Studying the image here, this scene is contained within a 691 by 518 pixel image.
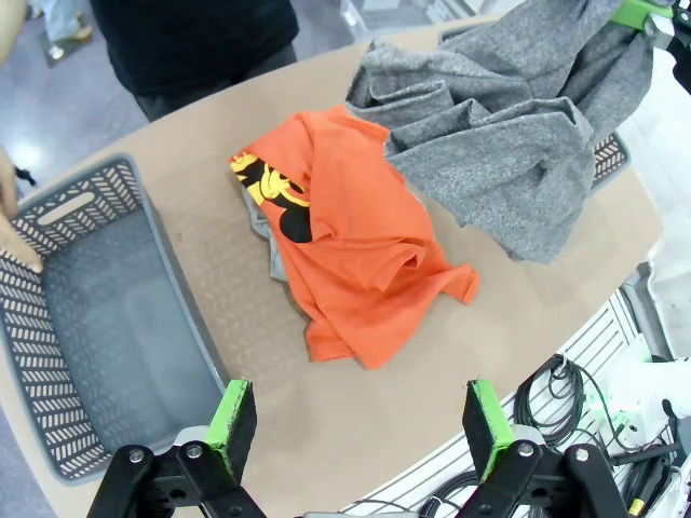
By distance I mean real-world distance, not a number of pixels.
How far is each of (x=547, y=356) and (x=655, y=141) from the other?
4.831 feet

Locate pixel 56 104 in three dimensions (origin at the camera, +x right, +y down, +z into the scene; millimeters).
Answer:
(-1348, -726, 1374)

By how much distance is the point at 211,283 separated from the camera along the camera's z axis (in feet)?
1.548

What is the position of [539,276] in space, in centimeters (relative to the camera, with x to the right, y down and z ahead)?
(29.7, 2.7, 54.7)

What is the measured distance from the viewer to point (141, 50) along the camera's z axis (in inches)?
20.86

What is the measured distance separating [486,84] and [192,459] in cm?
21.5

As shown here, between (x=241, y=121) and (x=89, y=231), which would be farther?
(x=241, y=121)

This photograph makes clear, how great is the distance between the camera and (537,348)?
0.518m

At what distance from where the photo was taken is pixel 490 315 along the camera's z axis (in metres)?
0.518

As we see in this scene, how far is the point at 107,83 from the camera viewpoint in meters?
1.429

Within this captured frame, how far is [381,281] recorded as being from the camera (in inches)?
17.08

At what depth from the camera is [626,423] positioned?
24.08 inches

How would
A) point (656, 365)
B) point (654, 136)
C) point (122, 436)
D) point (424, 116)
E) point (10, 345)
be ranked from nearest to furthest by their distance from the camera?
point (424, 116) → point (10, 345) → point (122, 436) → point (656, 365) → point (654, 136)

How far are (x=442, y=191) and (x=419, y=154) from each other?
2.6cm

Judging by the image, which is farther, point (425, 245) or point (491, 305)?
point (491, 305)

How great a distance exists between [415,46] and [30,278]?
2.329 feet

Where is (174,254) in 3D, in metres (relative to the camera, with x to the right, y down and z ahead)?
(-0.219, -0.006, 0.473)

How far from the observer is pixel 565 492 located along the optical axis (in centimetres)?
7.9

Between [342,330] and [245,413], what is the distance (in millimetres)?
313

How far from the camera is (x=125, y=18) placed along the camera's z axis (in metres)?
0.451

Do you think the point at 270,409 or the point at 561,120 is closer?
the point at 561,120

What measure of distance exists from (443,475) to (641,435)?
455 millimetres

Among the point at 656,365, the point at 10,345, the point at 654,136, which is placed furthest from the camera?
the point at 654,136
